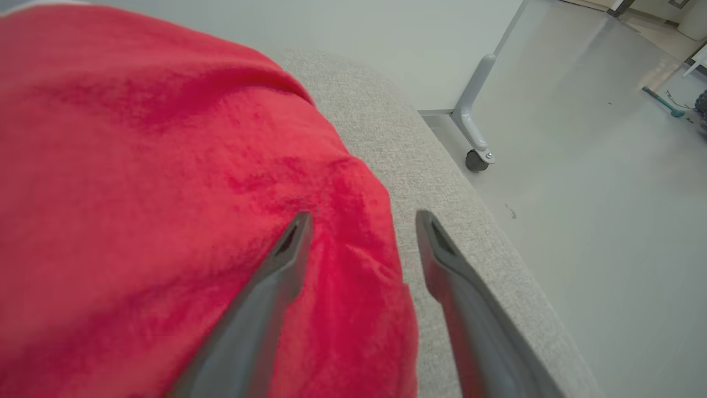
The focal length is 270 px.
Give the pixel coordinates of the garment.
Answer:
(137, 166)

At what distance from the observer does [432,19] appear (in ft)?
1.765

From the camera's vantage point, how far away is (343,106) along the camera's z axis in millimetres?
229

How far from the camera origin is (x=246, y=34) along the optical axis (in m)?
0.445

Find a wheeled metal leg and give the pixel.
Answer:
(475, 160)

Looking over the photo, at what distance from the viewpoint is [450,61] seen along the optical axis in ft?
2.037

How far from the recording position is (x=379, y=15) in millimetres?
499

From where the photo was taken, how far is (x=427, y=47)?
0.584m

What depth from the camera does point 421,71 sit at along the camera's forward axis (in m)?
0.631

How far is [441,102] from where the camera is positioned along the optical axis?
0.702m
